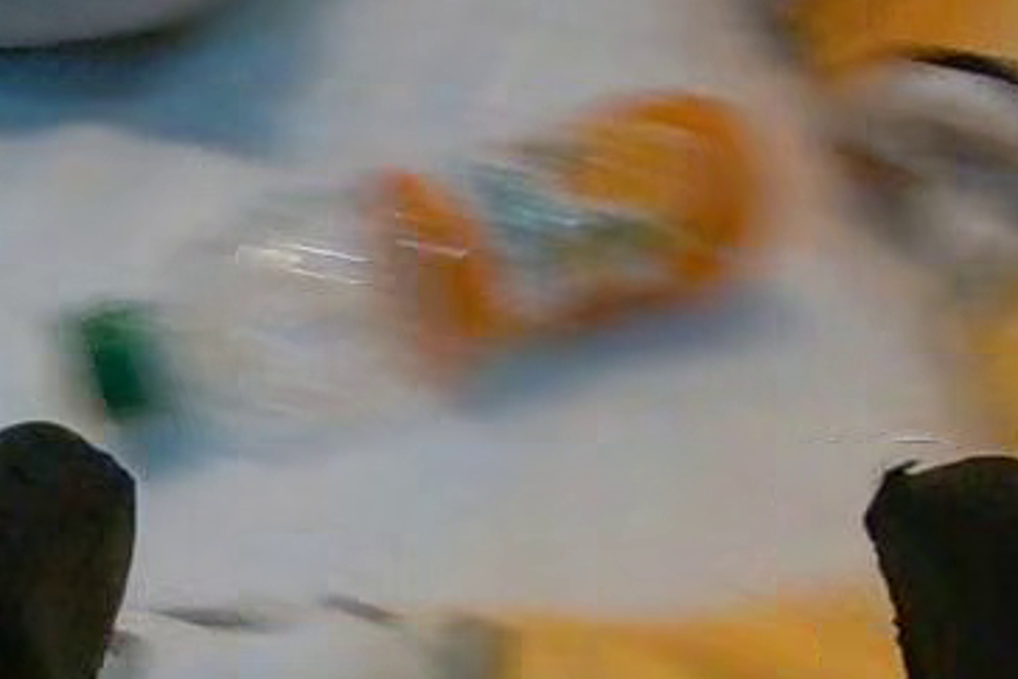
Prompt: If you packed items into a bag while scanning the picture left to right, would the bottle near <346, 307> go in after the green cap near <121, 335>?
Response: Yes

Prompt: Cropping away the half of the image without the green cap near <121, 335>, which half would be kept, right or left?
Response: Left

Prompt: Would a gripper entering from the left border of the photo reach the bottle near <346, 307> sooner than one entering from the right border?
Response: Yes

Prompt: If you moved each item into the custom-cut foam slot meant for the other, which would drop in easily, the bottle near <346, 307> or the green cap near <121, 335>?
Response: The green cap

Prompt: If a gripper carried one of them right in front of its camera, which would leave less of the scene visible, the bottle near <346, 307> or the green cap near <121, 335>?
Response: The bottle

